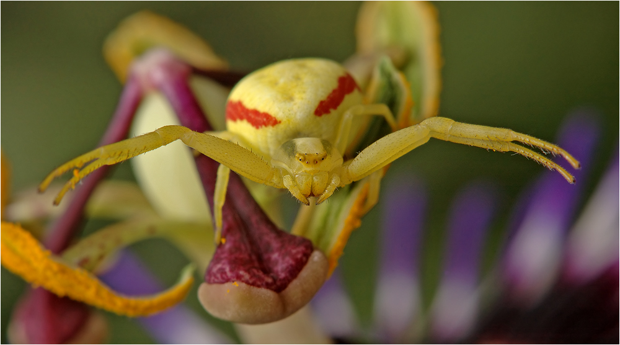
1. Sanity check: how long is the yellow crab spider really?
2.3 centimetres
